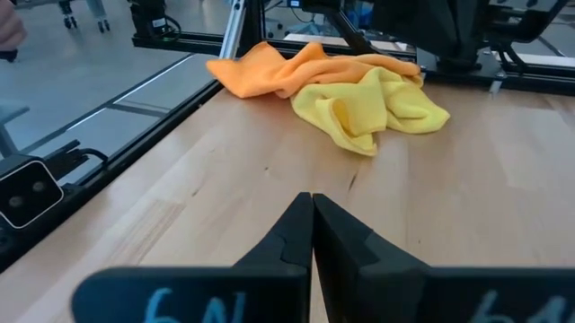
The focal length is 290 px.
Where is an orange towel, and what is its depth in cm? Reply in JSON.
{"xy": [256, 75], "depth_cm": 43.9}
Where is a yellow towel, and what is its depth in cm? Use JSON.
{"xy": [352, 109], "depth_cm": 33.9}
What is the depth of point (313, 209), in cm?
9.2
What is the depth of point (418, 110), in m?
0.356
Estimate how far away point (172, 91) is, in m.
2.267
